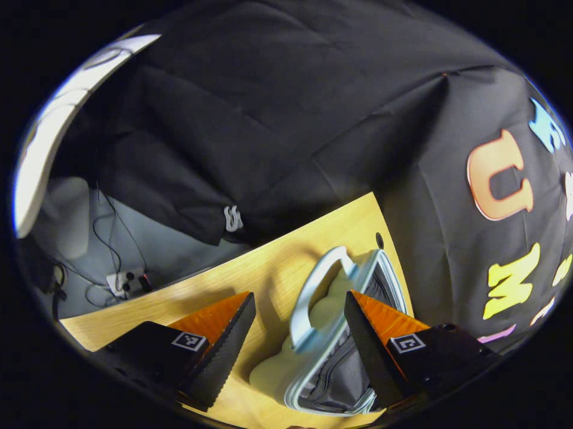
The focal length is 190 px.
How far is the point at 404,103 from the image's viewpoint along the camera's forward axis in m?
0.417

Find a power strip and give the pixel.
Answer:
(125,280)

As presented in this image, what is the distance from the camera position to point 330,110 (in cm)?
47.7

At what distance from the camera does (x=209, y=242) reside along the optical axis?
848mm

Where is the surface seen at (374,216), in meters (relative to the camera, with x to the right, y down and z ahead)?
(0.241, 0.006, 0.485)

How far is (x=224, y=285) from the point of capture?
5.24 inches

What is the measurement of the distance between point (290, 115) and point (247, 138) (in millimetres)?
159

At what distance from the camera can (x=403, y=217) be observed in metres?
0.540

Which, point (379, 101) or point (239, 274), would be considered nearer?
point (239, 274)

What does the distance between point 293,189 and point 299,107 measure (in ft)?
1.156

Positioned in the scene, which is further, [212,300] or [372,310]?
[212,300]

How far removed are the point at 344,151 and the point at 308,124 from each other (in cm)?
16.3

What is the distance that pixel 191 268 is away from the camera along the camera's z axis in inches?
30.57

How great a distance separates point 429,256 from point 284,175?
623mm

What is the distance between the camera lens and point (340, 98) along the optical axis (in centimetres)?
43.7

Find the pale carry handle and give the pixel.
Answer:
(302,304)

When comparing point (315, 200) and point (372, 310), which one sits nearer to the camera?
point (372, 310)

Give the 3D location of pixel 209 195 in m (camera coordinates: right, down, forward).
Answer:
(-0.324, -0.092, 0.749)

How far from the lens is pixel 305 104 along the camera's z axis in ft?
1.512
